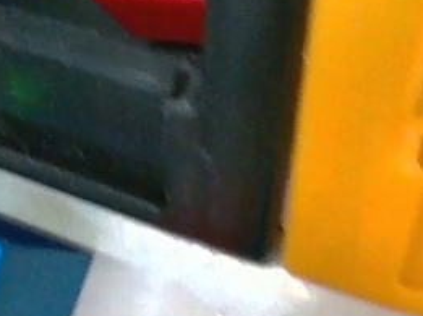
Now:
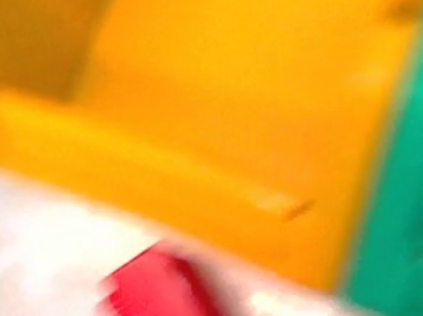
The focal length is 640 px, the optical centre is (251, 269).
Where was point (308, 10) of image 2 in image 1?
out of view
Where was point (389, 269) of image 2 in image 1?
out of view
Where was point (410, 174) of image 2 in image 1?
out of view
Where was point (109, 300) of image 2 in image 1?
out of view
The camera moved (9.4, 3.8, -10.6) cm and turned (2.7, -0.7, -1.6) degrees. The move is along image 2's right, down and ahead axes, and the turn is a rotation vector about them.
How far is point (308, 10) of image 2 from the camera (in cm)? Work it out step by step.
In image 1: out of view, so can't triangulate
Depth: about 20.2 cm
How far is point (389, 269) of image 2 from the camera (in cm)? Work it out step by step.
In image 1: out of view, so can't triangulate
Depth: about 14.8 cm
